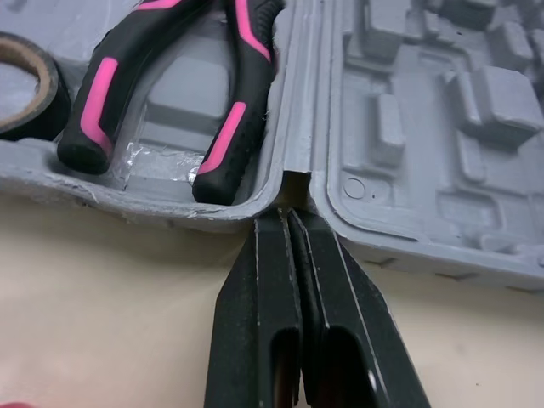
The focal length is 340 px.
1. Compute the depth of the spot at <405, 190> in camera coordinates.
Close to 11.1 centimeters.
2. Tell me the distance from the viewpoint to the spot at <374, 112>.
Roughly 11.8 centimeters.
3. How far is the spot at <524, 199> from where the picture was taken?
Maybe 11.7 centimeters.
